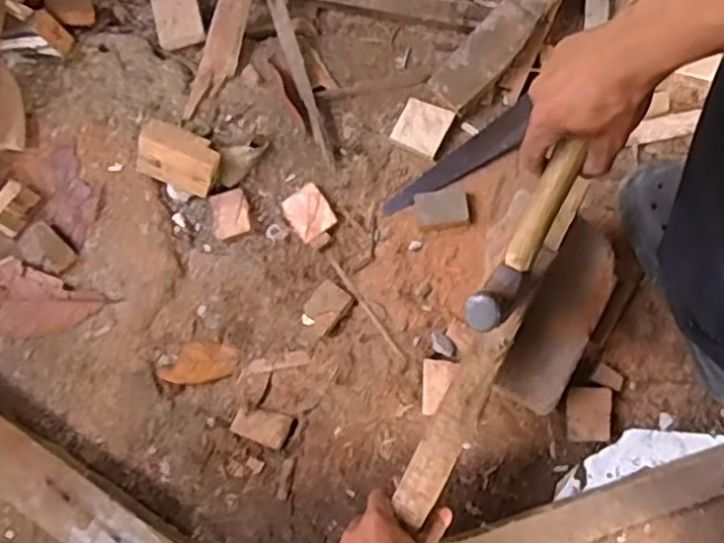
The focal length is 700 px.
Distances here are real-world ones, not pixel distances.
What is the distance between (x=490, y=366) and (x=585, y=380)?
147mm

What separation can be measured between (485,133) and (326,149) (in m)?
0.186

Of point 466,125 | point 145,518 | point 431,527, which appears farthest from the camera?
point 466,125

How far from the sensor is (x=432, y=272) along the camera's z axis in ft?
2.551

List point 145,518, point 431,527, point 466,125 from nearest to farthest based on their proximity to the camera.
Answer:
1. point 431,527
2. point 145,518
3. point 466,125

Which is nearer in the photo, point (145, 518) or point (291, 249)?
point (145, 518)

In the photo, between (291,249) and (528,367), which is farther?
(291,249)

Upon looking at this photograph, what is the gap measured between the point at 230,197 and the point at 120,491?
1.084 feet

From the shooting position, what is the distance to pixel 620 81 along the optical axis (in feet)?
1.434

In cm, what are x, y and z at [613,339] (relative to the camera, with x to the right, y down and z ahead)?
(27.2, 7.3, 73.1)

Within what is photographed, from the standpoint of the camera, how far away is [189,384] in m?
0.794

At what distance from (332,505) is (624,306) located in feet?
1.227

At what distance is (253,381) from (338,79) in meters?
0.365

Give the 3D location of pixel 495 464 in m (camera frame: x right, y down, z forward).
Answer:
(0.141, 0.202, 0.726)

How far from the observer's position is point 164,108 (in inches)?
34.14

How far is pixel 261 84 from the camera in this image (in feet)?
2.780

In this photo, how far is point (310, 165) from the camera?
83.5cm

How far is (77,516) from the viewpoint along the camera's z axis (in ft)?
2.362

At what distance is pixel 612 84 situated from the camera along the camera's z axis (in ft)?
1.446

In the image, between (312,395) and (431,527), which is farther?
(312,395)

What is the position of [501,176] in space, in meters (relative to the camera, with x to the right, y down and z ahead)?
(0.160, -0.109, 0.788)

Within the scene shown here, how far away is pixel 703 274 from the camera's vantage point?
60.4 cm

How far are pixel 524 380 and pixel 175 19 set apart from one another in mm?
618
